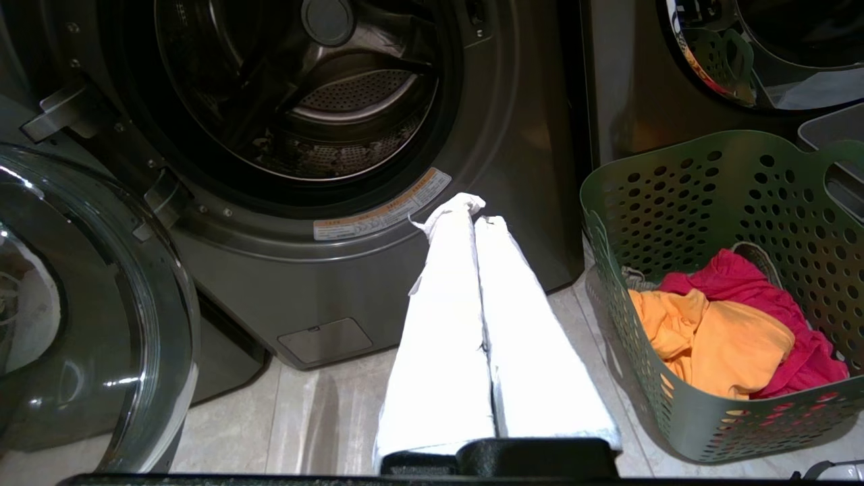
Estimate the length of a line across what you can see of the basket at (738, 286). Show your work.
Physical size ≈ 44.3 cm
Edge pixels: (716, 133), (763, 456)
Size in the image = √((763 − 716)² + (456 − 133)²) = 326 px
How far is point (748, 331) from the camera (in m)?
0.566
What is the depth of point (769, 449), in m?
0.575
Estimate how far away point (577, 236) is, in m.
0.807
